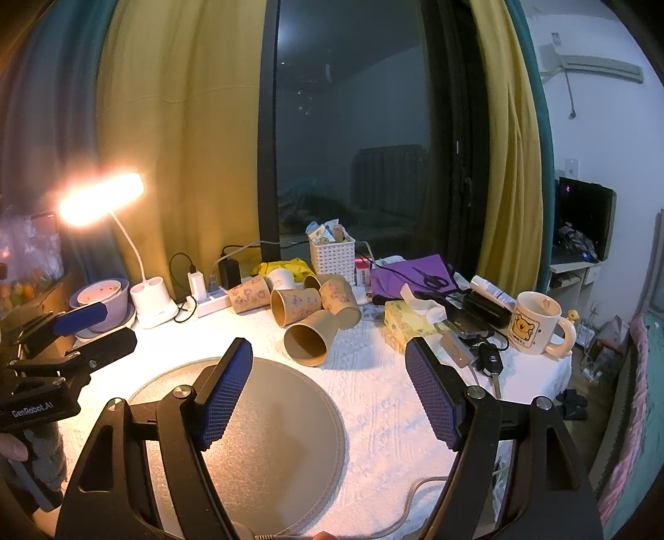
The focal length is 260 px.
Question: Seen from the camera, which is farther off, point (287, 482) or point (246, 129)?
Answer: Point (246, 129).

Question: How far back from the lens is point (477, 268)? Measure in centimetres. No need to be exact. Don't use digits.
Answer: One hundred centimetres.

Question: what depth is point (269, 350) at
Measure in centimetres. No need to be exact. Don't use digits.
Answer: Forty-one centimetres.

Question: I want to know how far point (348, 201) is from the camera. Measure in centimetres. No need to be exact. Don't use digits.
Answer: Ninety centimetres.

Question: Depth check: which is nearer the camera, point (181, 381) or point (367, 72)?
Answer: Point (181, 381).

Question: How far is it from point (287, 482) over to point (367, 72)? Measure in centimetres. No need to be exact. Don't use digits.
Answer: One hundred sixteen centimetres.

